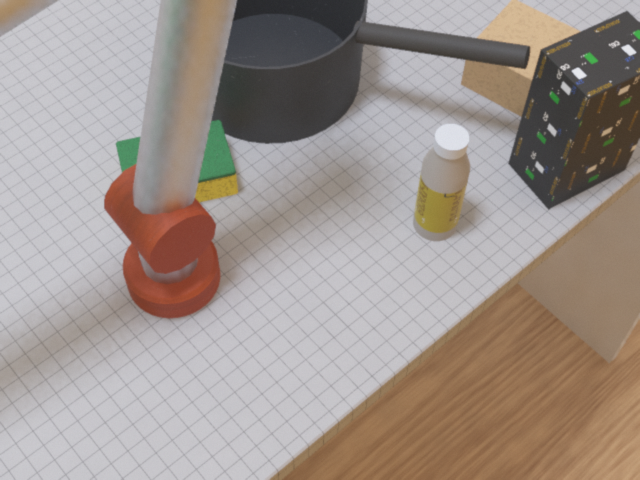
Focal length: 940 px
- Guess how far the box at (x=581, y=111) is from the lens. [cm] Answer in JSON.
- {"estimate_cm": 82.7}
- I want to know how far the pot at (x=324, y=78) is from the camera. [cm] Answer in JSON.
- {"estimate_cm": 93.1}
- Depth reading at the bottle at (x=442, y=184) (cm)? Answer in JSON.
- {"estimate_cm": 84.9}
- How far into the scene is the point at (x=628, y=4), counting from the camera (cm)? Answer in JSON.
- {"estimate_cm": 111.4}
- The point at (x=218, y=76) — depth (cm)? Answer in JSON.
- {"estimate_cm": 69.3}
